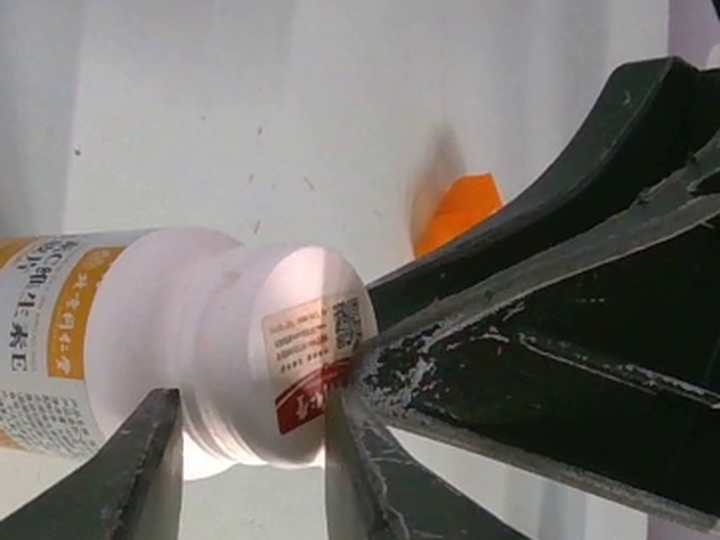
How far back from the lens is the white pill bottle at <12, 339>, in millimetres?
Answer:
161 millimetres
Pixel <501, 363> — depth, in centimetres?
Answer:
16.3 centimetres
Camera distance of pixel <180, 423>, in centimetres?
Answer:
13.6 centimetres
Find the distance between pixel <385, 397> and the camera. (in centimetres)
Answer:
15.5 centimetres
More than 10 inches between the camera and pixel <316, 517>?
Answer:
Yes
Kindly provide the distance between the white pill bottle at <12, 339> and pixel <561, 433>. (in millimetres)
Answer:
108 millimetres
